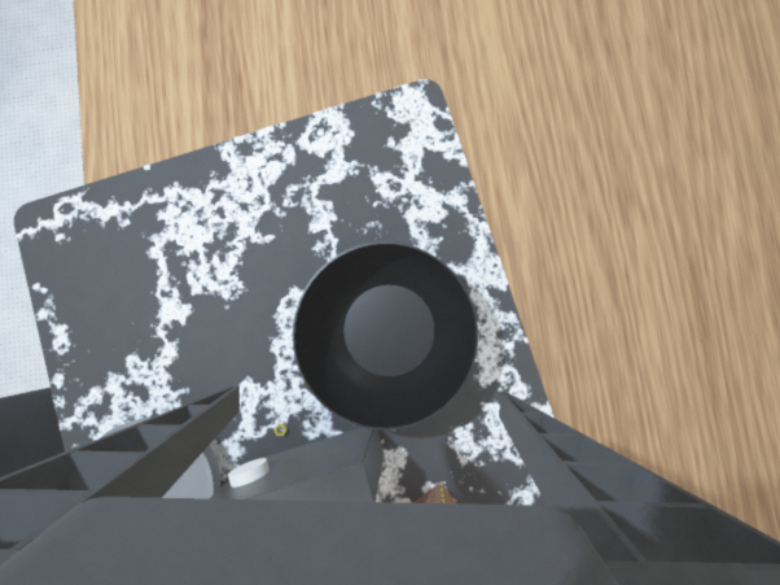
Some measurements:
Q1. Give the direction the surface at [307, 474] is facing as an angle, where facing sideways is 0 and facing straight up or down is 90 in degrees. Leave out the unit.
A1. 1

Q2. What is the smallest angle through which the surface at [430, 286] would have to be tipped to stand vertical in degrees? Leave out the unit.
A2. 41

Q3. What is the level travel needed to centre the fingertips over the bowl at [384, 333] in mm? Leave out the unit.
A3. 19

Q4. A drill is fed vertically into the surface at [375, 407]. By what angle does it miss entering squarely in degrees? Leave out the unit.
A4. 66

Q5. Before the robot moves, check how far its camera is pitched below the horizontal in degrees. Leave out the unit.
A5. 86

